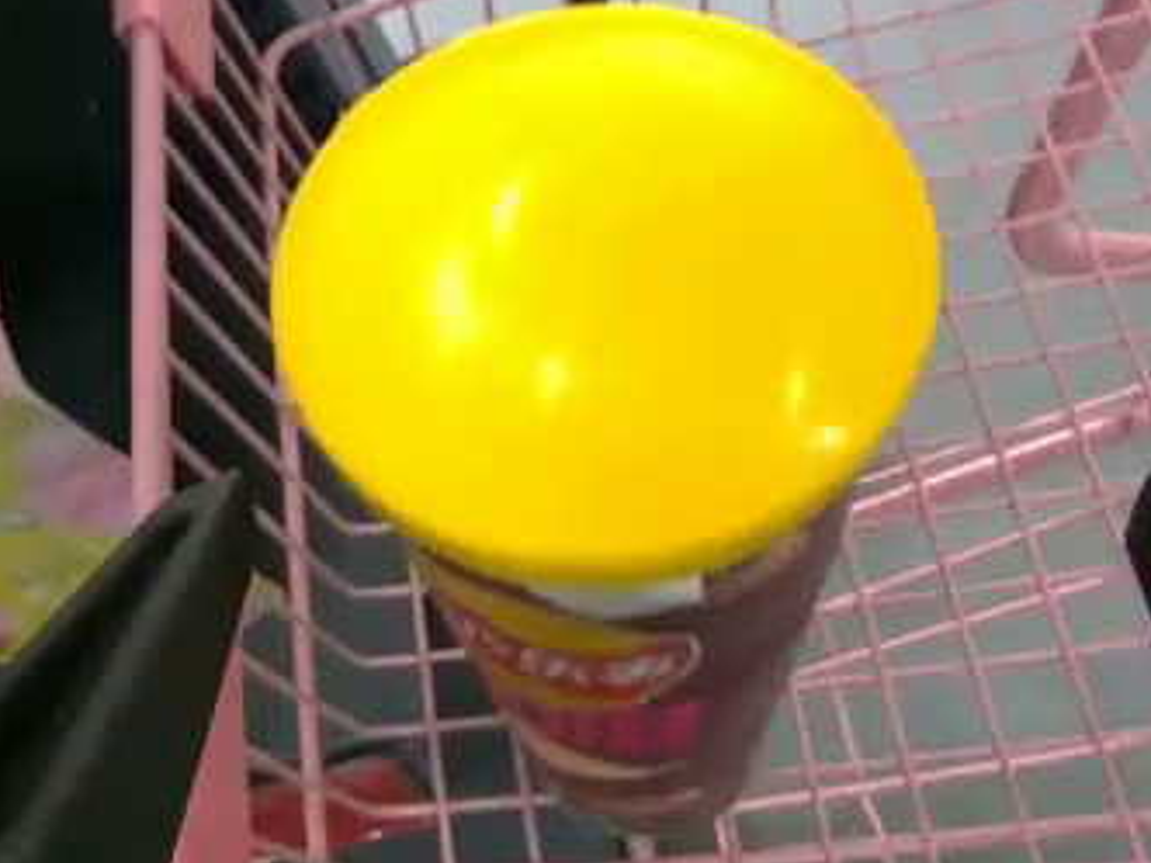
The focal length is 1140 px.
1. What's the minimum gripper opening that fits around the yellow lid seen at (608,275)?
approximately 67 mm
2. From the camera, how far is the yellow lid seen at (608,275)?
approximately 112 mm
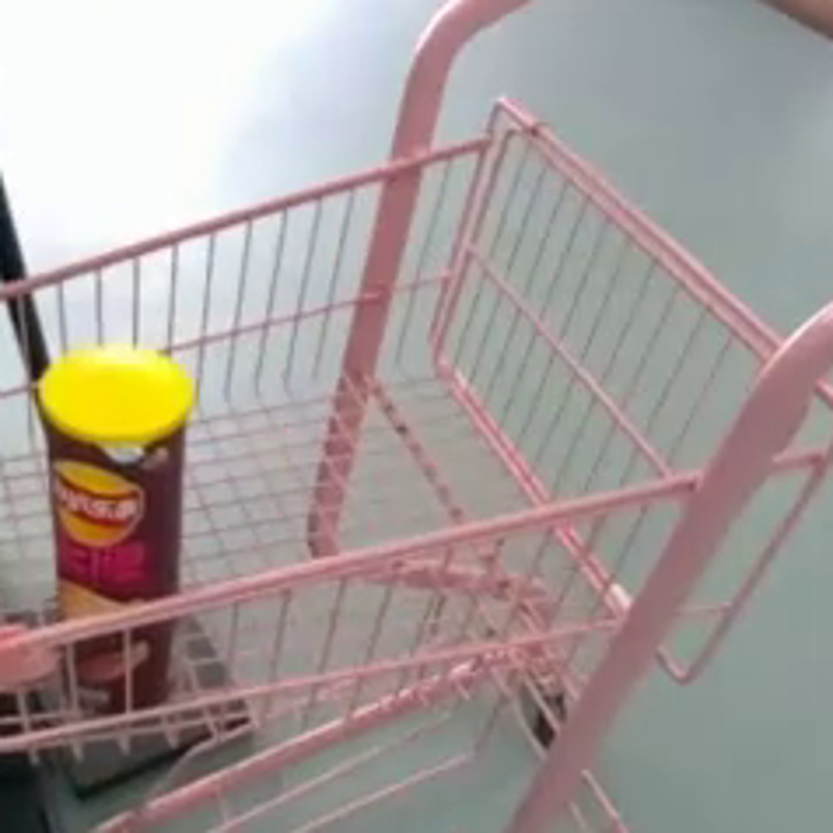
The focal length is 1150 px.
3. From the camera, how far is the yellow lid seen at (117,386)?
approximately 528 mm
